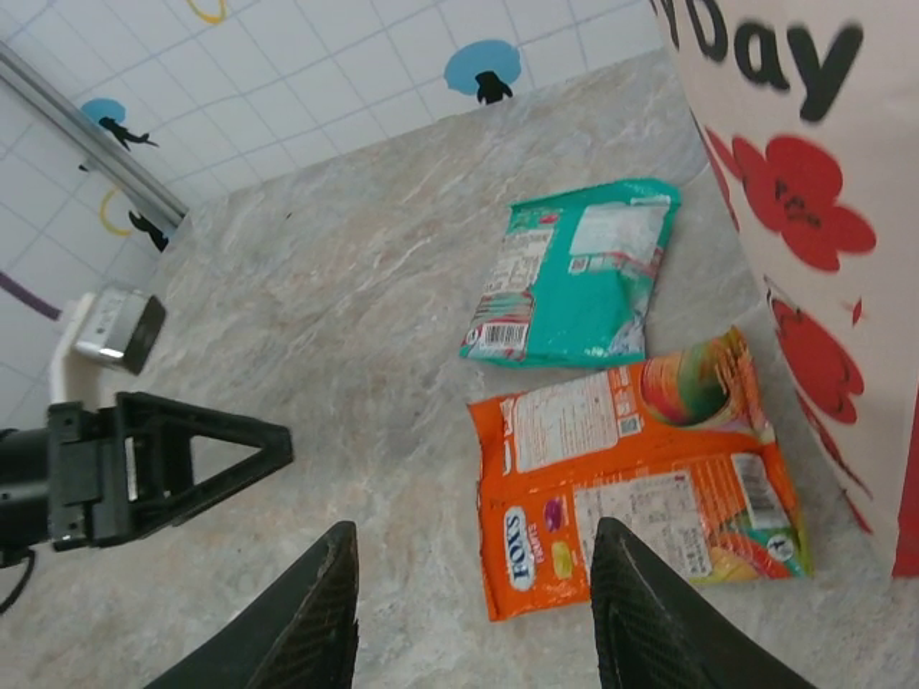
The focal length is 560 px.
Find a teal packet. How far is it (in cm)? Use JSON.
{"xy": [582, 273], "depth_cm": 37.3}
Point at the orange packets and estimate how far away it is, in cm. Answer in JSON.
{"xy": [631, 481], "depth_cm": 28.4}
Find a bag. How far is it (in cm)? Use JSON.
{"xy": [803, 216], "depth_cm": 12.7}
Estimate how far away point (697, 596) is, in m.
0.067
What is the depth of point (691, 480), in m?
0.271
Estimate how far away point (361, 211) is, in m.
0.619
